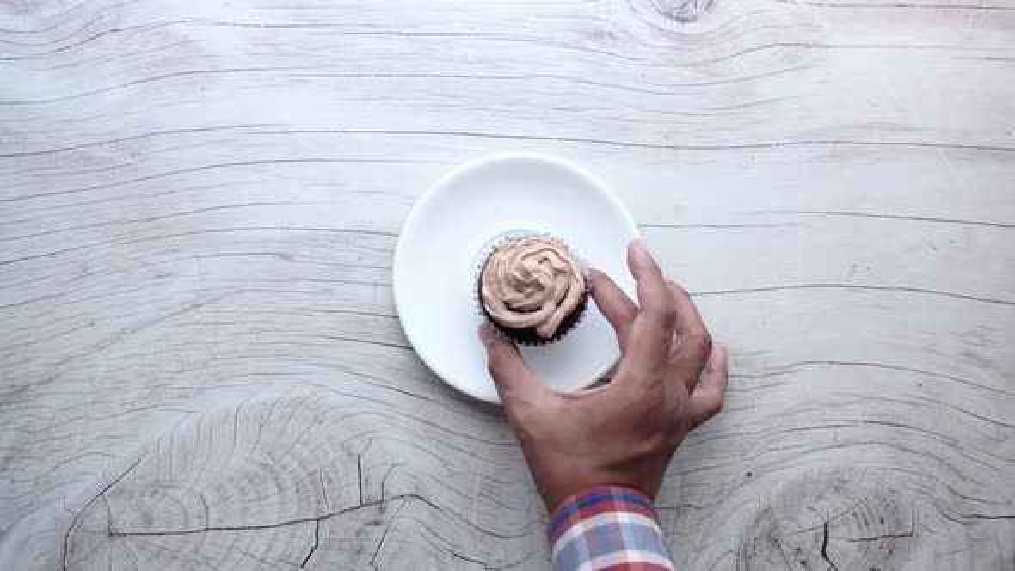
Relative to the camera, the cupcake wrapper sits at a depth of 59.6 cm.
The depth at the cupcake is 57.6 cm.
The distance from the camera to the white ceramic plate is 64.0 cm.
From the viewpoint of this photo, the spot at (x=649, y=54) is 67.4 cm away.
